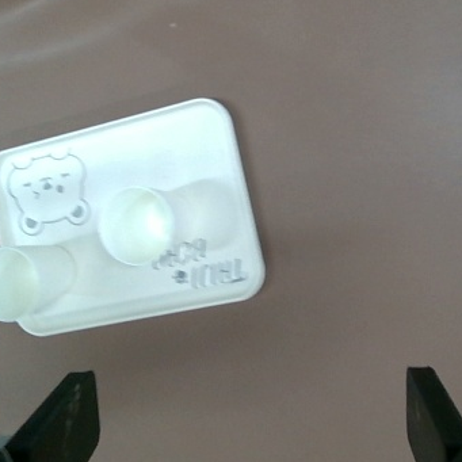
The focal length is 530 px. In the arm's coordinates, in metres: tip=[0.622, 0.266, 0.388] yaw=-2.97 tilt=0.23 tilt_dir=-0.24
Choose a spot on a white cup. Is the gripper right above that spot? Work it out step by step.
White cup: pixel (16, 279)
Spot straight below the gripper: (353, 236)
Gap right in the image ≈ -0.316 m
Gap up in the image ≈ -0.035 m
Image right, in the arm's axes = (cos(yaw), sin(yaw)) = (cos(-2.97), sin(-2.97)) = (-0.985, -0.171)
Image up, in the arm's axes = (-sin(yaw), cos(yaw)) = (0.171, -0.985)
Move = gap right × image right + gap up × image up = -0.316 × (-0.985, -0.171) + (-0.035) × (0.171, -0.985) = (0.305, 0.089) m
New position = tip + move = (0.622, 0.266) + (0.305, 0.089) = (0.927, 0.355) m
Distance to move = √(0.305² + 0.089²) = 0.318 m
Lined up (within 0.02 m)? 0.318 ≥ 0.02, so no
